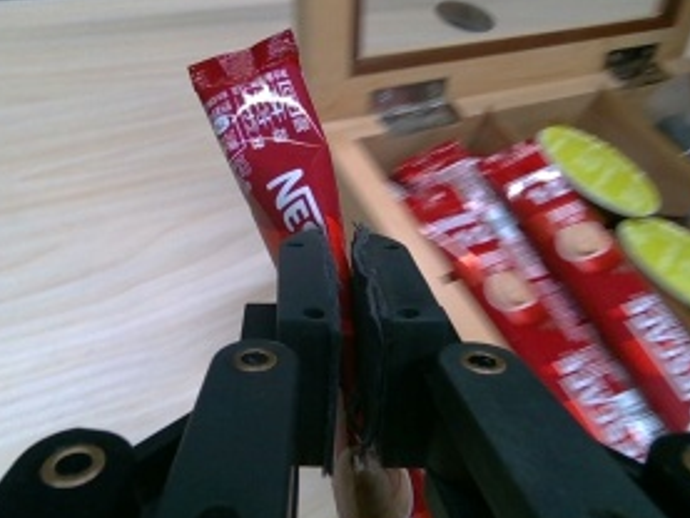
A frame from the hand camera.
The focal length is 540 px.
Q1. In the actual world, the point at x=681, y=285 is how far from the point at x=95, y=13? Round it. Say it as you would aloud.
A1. Thirty-seven centimetres.

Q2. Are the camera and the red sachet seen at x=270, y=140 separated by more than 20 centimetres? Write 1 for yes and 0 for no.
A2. 0

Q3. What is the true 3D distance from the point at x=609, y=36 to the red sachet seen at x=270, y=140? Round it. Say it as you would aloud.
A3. Twenty-two centimetres.

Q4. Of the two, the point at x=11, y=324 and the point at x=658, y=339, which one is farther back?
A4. The point at x=11, y=324.

